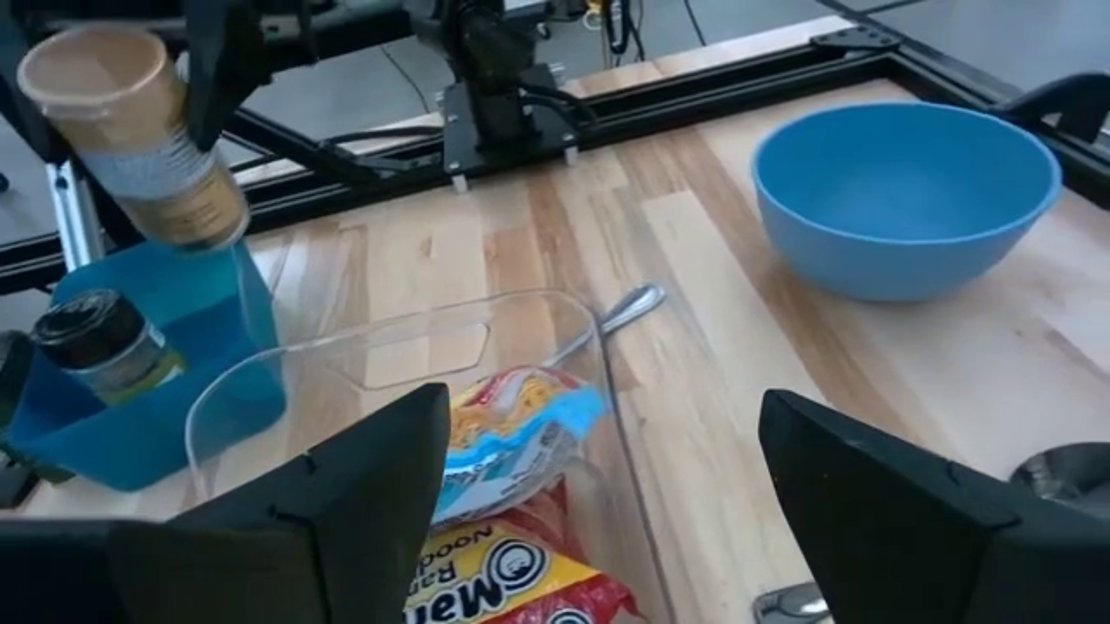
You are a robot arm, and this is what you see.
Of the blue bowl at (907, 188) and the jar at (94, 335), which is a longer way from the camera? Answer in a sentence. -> In this photo, of the blue bowl at (907, 188) and the jar at (94, 335), the more distant one is the blue bowl.
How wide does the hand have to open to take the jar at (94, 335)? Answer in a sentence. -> For the jar at (94, 335), the width is 61 mm.
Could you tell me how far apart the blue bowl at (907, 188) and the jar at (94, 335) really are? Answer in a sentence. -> The actual distance between the blue bowl at (907, 188) and the jar at (94, 335) is close to 485 mm.
